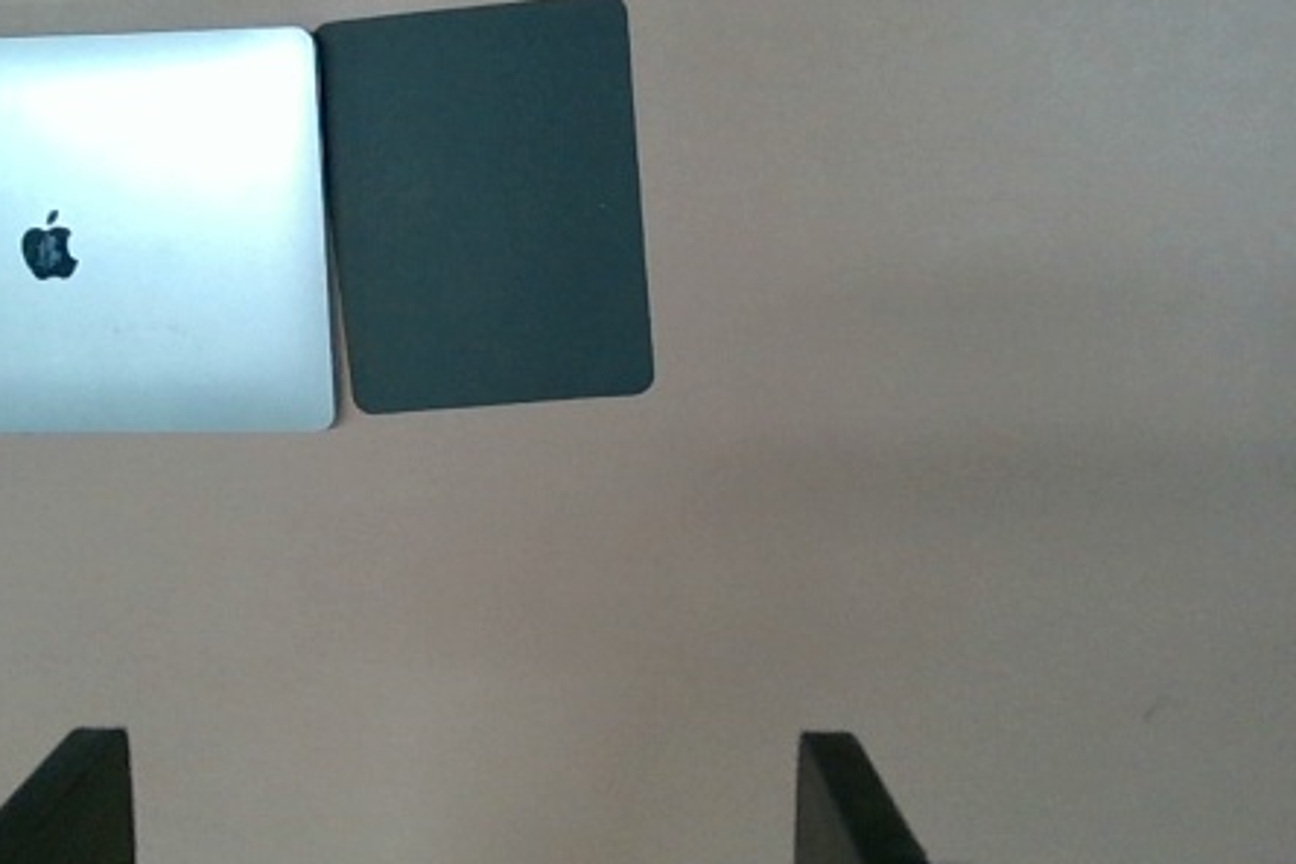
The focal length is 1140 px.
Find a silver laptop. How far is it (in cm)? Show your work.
Position in the image: (48, 234)
Endpoints: (38, 40), (52, 431)
Size in pixels = √((52 − 38)² + (431 − 40)²) = 391 px
Real size ≈ 20.9 cm
Depth = focal length × real size / size in pixels = 1140 × 20.9 / 391 = 60.9 cm
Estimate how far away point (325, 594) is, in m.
0.640
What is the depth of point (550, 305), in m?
0.601
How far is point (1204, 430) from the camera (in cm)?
59.9
